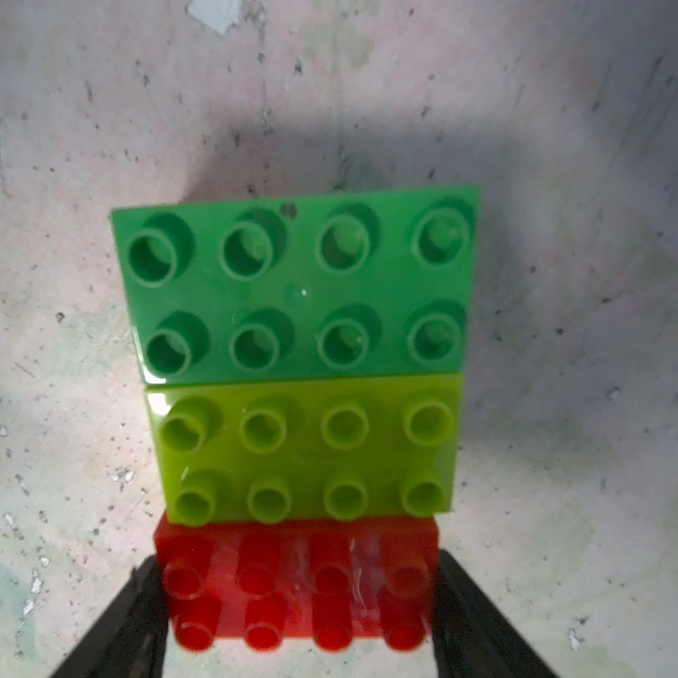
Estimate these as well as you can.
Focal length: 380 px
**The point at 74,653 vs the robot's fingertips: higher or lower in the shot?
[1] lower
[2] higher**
[1] lower

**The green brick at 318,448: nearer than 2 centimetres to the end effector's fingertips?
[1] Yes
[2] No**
[2] No

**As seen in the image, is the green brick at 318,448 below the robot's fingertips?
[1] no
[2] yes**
[1] no

